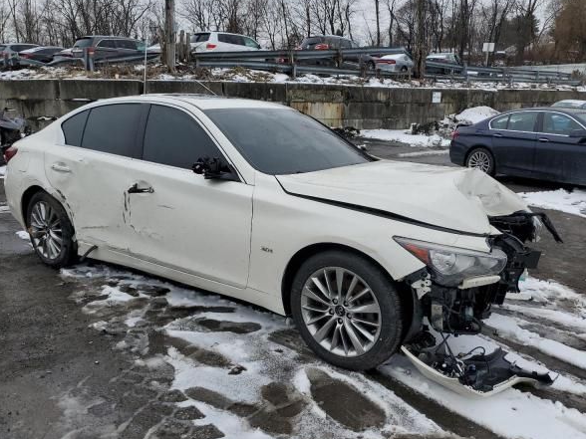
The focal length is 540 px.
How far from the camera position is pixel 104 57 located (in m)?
18.8

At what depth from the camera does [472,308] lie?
3.19m

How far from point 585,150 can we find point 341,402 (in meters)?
7.99

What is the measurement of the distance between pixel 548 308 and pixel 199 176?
3014mm

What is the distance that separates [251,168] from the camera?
12.3ft

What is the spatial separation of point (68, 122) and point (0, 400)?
290 cm

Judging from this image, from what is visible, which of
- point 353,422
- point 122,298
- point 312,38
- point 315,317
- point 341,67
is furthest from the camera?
point 312,38

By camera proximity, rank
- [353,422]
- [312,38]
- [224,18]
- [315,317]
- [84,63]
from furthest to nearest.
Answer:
1. [224,18]
2. [312,38]
3. [84,63]
4. [315,317]
5. [353,422]

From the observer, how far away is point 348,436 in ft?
9.00

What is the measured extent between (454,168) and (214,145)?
181 cm

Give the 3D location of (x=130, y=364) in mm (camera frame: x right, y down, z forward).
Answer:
(-1027, 917, 3402)

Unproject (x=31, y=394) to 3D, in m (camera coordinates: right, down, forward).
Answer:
(-1.49, 1.00, 3.07)

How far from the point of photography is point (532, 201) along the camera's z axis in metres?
8.76

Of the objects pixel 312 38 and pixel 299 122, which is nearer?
pixel 299 122

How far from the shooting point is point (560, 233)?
7.02 meters

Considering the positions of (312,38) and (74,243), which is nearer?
(74,243)

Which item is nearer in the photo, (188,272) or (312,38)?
(188,272)

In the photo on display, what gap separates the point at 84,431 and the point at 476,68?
27.2m

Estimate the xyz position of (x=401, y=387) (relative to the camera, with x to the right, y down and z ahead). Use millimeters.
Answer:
(637, 993, 3206)

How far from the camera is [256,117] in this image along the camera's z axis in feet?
14.4

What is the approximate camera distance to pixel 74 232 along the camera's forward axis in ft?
16.1

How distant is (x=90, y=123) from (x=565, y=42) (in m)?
69.3

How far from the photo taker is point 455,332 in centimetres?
313
